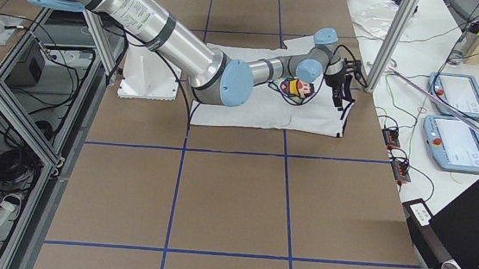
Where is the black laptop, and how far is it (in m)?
(469, 228), 0.878 m
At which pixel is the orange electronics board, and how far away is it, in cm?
(392, 139), 138.0 cm
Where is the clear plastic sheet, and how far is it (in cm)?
(376, 21), 195.8 cm
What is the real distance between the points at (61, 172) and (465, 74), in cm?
247.1
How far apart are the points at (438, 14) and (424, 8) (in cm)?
9.7
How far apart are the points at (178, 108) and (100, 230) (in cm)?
60.2
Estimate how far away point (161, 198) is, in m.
1.130
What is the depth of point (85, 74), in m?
2.590
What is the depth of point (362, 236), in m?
1.052
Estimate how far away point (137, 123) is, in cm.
133.8
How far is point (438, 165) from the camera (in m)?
1.324
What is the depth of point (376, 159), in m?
1.227
